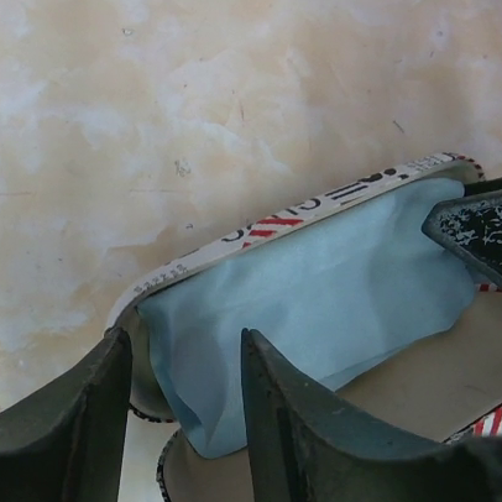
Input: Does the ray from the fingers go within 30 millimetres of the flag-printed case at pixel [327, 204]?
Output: No.
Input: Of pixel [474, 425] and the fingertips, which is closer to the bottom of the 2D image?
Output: Pixel [474, 425].
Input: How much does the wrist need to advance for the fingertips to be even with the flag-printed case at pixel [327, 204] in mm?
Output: 53 millimetres.
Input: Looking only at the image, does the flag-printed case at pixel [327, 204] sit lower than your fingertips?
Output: No.
